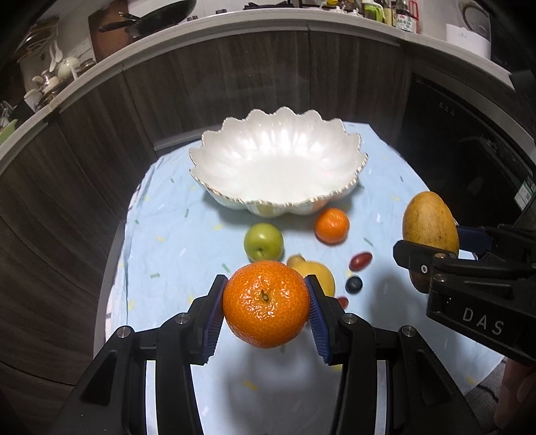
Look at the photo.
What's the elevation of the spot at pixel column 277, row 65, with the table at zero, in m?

0.133 m.

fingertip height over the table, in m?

0.099 m.

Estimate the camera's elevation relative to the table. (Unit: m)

0.224 m.

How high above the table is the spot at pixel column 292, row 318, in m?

0.131 m.

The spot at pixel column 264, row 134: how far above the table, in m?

0.025 m.

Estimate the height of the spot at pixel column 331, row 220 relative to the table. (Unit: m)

0.029 m.

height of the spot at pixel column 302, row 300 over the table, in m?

0.130 m.

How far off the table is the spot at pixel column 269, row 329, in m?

0.132 m.

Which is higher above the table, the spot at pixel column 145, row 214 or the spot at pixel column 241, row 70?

The spot at pixel column 241, row 70.

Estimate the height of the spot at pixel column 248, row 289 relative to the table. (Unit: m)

0.134 m.

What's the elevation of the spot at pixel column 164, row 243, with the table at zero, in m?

0.000 m.

